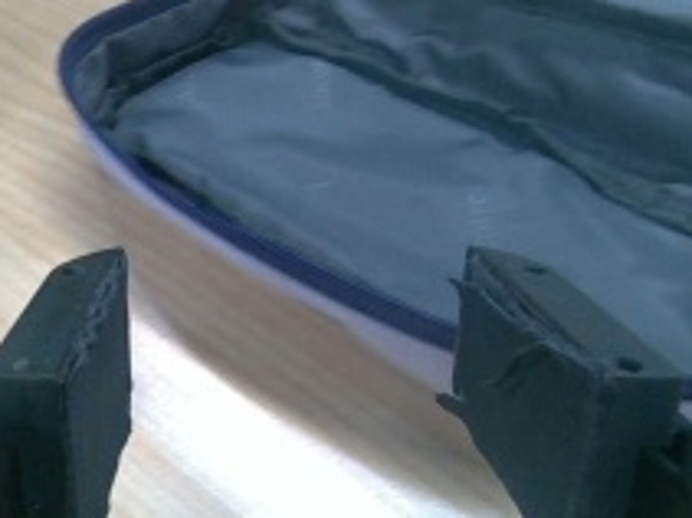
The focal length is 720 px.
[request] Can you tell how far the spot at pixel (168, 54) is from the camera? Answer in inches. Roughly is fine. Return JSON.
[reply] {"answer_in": 10}
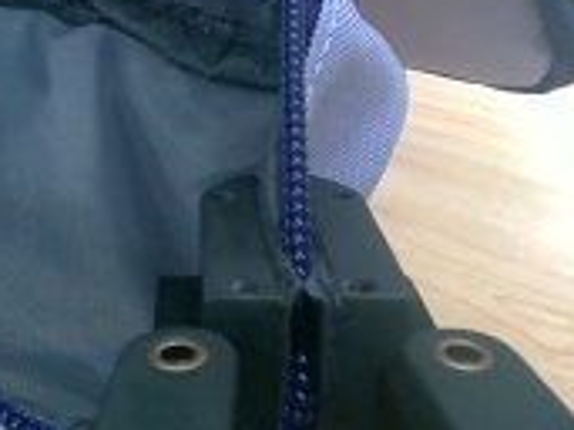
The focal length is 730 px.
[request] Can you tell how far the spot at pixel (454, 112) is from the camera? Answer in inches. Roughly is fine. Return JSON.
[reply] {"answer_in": 13}
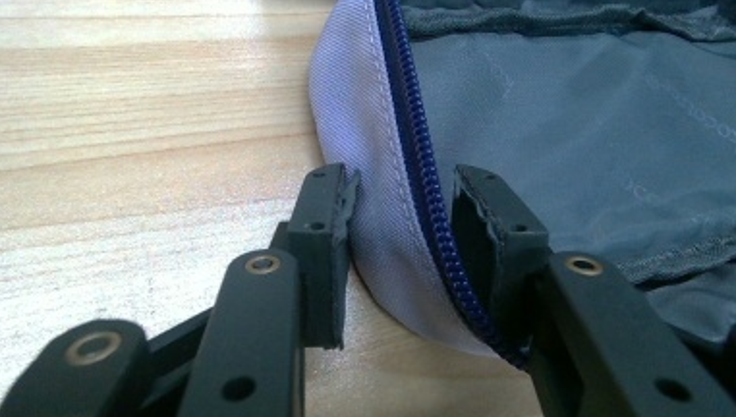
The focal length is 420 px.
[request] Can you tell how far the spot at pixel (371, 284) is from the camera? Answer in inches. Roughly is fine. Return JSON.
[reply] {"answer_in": 4}
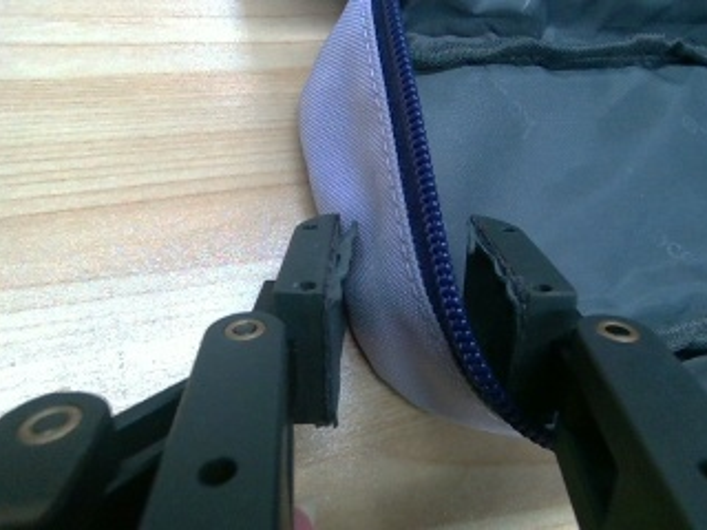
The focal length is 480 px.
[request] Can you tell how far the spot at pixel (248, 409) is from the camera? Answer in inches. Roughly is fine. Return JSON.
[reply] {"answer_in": 2}
